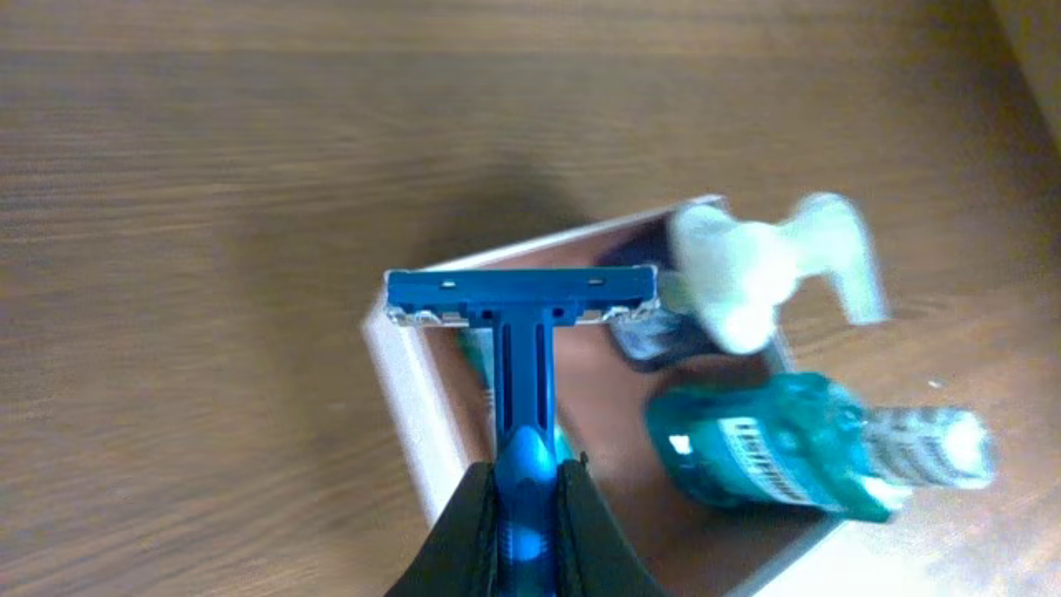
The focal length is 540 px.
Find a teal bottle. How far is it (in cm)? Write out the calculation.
Location: (783, 441)
Edges: (648, 428), (993, 462)
Apparent size = sqrt((993 - 648)^2 + (462 - 428)^2) = 347 px
Real size: about 17.3 cm
Distance = focal length * real size / apparent size = 540 * 17.3 / 347 = 26.9 cm
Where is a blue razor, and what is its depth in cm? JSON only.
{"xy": [514, 300], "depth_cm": 9.2}
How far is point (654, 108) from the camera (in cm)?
42.7
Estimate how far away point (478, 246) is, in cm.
33.8
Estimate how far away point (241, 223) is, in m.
0.287
